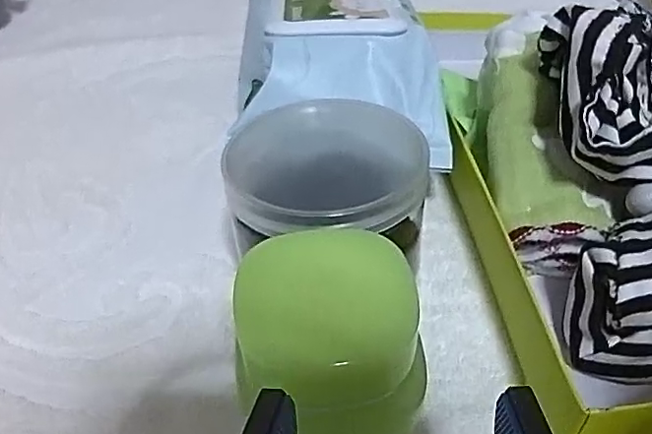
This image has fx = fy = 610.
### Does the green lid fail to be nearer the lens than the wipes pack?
no

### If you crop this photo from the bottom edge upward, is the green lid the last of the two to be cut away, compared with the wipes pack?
no

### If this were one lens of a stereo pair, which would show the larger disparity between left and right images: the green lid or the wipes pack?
the green lid

